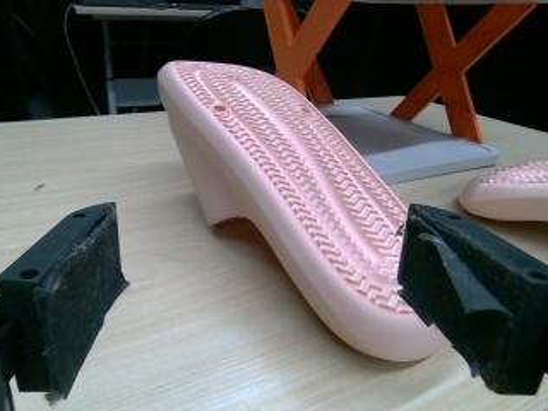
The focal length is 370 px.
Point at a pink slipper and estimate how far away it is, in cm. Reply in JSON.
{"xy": [281, 175], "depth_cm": 20.9}
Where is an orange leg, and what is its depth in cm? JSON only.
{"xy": [454, 57], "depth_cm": 45.0}
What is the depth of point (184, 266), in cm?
23.5
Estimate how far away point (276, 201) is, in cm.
20.0
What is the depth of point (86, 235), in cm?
8.2
